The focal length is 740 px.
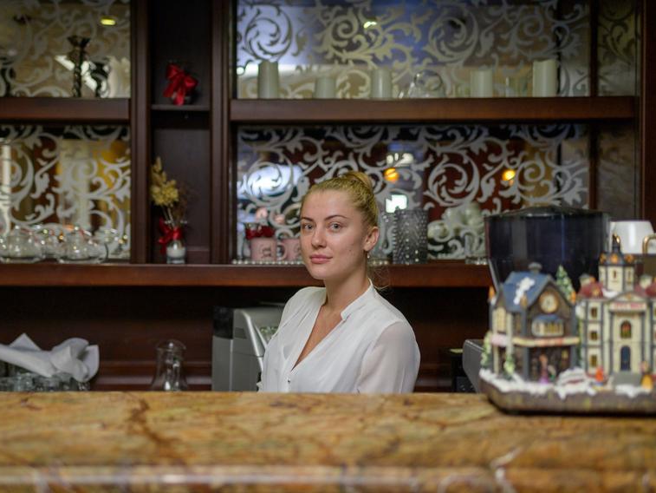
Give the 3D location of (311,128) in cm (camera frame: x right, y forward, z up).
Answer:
(-7, 330, 53)

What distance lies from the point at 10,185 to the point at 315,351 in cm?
193

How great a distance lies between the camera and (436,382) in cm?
329

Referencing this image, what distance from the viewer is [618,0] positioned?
3073 mm

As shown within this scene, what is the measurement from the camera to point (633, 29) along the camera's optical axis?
2.93 meters

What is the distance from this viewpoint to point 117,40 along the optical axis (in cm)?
320

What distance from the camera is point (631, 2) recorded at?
2.96m

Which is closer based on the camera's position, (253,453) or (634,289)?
(253,453)

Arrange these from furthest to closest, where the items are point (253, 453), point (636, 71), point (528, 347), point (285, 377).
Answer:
point (636, 71)
point (285, 377)
point (528, 347)
point (253, 453)

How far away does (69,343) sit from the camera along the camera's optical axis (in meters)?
3.16

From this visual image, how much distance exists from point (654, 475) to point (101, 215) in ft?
8.98

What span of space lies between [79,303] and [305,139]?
4.13 feet

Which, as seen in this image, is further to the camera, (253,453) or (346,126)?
(346,126)

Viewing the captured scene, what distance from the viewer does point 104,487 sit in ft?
2.88

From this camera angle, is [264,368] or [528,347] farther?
[264,368]

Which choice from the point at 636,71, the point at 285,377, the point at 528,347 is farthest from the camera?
the point at 636,71

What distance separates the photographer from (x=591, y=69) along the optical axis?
325 centimetres

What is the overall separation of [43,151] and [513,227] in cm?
251

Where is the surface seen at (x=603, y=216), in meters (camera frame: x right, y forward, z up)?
(0.49, 1.34, 0.05)

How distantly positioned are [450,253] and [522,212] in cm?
194

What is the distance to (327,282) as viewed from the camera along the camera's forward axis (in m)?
2.12

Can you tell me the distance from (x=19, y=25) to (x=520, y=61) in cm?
220

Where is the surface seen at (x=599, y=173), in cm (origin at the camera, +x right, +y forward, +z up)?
(117, 325, 32)
